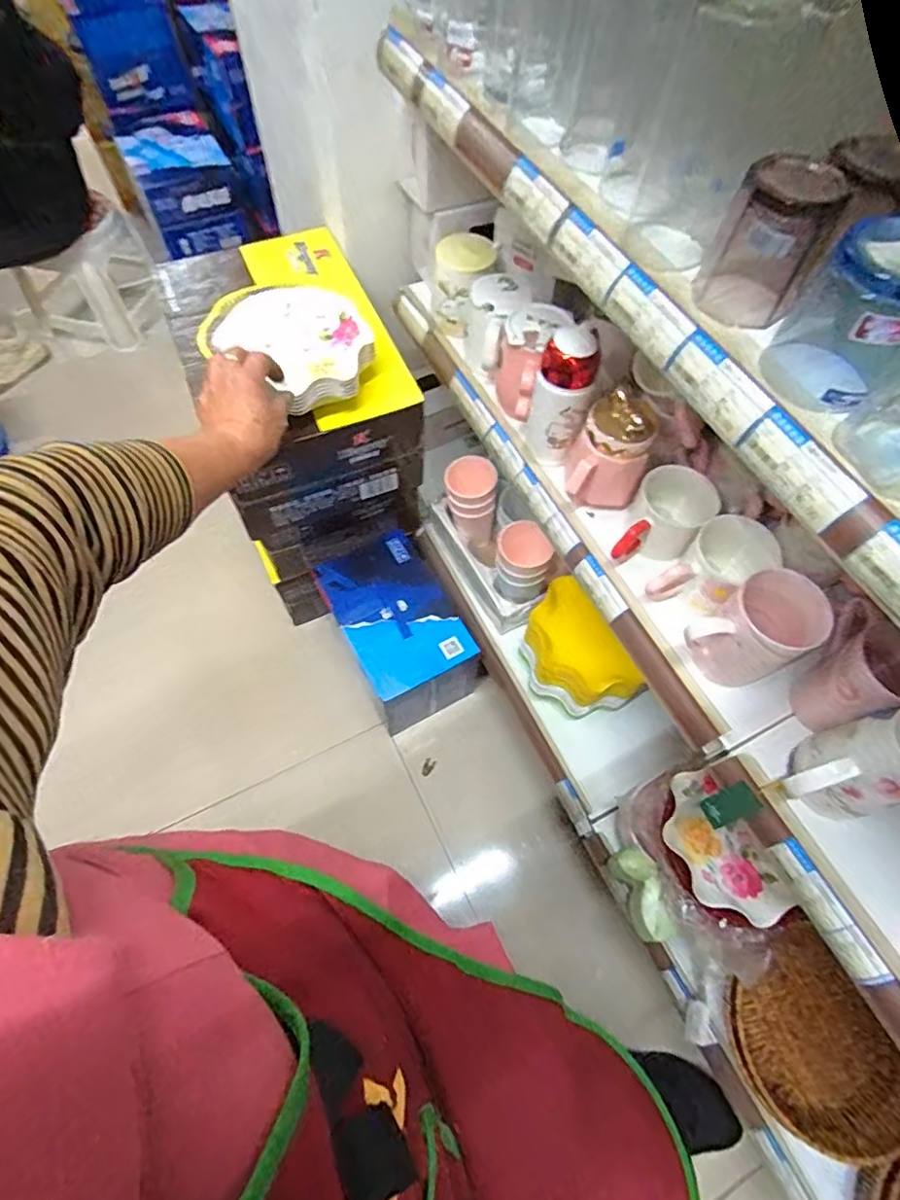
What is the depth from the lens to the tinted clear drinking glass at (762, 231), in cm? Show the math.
Edge pixels: (812, 157), (728, 326)
Real size parallel to the image plane ≈ 12.8 cm
Apparent size = √((812 - 728)² + (326 - 157)²) = 189 px
Focal length ≈ 570 px
Depth = focal length × real size / apparent size = 570 × 12.8 / 189 = 38.6 cm
